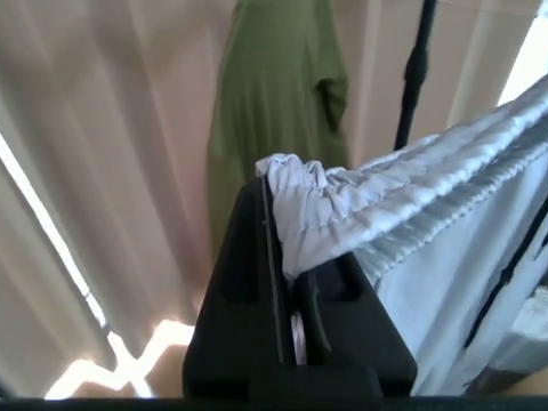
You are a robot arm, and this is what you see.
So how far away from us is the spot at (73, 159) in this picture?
about 64.0 cm
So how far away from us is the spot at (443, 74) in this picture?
about 102.1 cm
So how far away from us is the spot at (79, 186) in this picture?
about 67.6 cm
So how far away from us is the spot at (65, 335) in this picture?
about 90.2 cm
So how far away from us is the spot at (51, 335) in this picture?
about 88.9 cm
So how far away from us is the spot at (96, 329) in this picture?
about 90.9 cm
